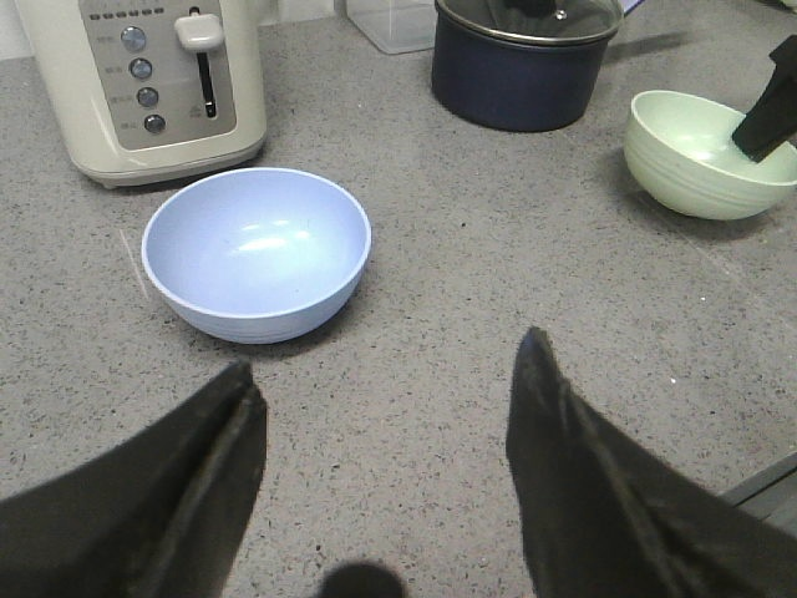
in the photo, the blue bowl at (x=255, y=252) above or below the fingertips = Above.
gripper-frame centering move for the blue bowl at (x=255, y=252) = Left 93 millimeters, down 61 millimeters.
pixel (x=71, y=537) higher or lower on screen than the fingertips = Lower.
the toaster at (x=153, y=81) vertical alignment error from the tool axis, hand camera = Up 47 millimeters.
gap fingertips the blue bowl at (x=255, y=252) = 322 millimeters.
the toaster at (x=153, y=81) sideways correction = Left 158 millimeters.
